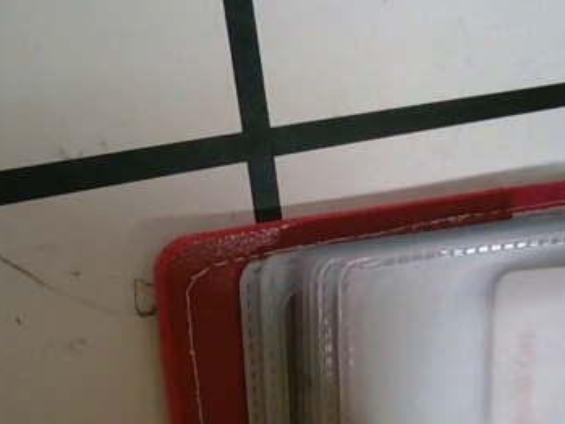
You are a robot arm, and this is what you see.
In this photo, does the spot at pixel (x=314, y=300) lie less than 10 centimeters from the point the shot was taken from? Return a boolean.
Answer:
true
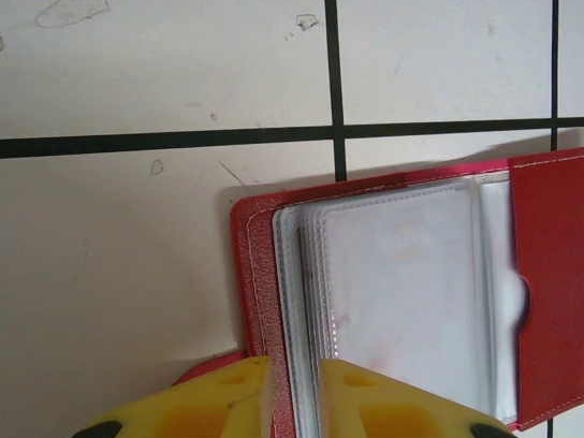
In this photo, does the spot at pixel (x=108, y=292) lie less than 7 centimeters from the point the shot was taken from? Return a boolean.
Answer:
false
